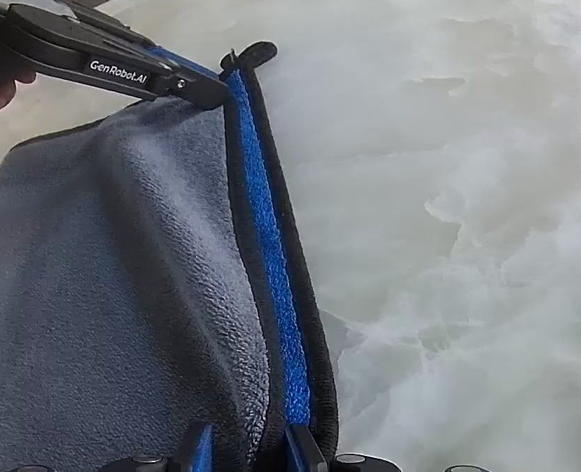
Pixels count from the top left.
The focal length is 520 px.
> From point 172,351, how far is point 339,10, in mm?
312 mm.
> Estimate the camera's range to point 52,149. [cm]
32.0 cm.
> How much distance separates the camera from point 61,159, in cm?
30.7 cm.
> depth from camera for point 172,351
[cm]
16.9 cm.
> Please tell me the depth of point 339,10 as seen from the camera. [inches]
15.1 in.
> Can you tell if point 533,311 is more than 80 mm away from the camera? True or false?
True.
